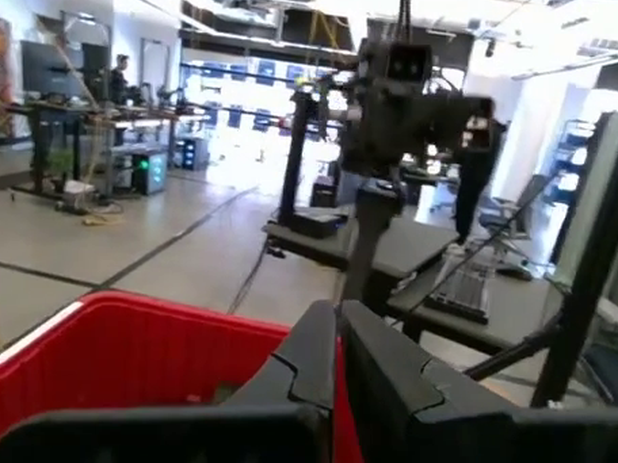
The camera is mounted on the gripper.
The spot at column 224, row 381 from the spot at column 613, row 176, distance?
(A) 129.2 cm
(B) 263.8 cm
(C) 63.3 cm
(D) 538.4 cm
C
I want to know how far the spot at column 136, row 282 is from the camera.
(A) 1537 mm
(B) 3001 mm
B
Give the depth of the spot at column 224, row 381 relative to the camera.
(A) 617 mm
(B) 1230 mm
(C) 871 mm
A
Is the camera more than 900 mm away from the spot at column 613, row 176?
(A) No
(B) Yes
A
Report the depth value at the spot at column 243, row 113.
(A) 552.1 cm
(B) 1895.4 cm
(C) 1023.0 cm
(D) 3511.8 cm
A
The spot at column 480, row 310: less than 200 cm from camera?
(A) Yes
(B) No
A
